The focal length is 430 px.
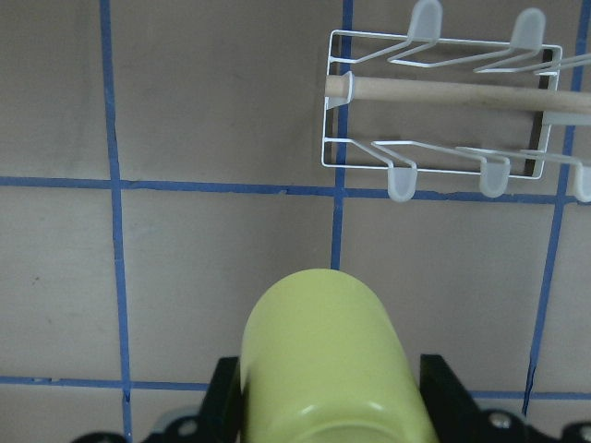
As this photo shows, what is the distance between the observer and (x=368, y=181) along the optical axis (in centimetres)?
46.0

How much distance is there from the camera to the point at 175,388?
51.3 centimetres

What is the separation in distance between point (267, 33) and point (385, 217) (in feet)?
0.741

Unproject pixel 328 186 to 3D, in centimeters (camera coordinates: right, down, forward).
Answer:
(3.3, -3.7, 46.2)

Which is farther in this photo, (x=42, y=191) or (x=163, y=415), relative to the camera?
(x=163, y=415)

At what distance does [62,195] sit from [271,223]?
0.228 metres

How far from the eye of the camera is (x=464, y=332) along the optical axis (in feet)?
1.633

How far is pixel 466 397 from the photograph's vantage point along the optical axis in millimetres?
121

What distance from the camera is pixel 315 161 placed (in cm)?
45.6

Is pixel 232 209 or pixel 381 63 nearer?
pixel 381 63

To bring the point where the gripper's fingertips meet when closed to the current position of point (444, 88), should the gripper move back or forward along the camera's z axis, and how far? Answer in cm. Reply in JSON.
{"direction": "forward", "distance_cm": 11.2}

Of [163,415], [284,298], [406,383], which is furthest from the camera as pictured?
[163,415]

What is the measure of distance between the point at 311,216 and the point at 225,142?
0.121 meters

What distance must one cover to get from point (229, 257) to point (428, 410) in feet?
1.168

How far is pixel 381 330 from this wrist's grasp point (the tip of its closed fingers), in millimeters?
29

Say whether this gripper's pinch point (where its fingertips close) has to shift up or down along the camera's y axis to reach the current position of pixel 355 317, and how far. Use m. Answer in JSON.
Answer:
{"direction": "up", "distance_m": 0.024}

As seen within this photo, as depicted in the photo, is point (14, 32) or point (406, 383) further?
point (14, 32)

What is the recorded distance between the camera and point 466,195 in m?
0.463

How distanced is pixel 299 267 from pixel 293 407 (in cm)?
36.8

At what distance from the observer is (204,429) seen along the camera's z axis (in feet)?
0.353

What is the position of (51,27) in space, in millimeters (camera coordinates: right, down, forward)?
(-246, -194, 426)

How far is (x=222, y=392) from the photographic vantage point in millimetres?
127

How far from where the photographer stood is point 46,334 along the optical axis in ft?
1.630

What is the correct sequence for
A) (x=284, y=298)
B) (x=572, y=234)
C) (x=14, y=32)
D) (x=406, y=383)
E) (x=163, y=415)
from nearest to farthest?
(x=406, y=383)
(x=284, y=298)
(x=14, y=32)
(x=572, y=234)
(x=163, y=415)

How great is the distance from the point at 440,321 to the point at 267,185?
253 mm

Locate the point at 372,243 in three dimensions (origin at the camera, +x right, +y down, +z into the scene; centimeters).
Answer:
(8.3, 2.4, 47.5)

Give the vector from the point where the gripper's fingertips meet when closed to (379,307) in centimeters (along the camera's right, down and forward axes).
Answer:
(2.0, -2.4, 0.8)
